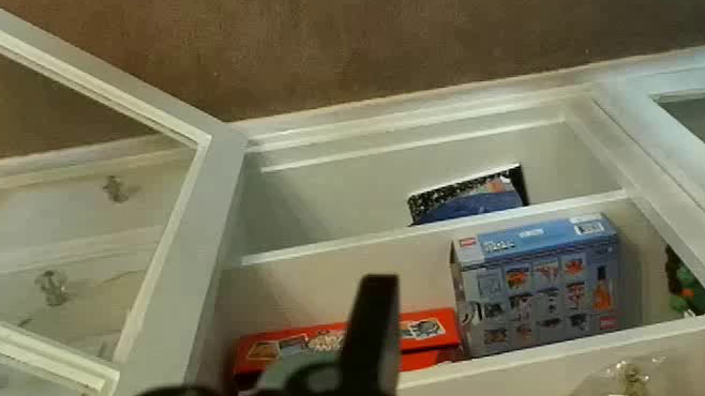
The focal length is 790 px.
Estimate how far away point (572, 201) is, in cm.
97.2
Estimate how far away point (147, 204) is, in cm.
100.8
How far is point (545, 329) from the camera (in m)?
0.962
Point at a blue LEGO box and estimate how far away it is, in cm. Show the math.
Location: (537, 270)
Opposite edges: (456, 299), (619, 267)
Size in the image = sqrt((619 - 456)**2 + (299 - 267)**2) = 166 px
Physical size ~ 19.8 cm
Distance = focal length * physical size / size in the image = 790 * 19.8 / 166 = 94.2 cm
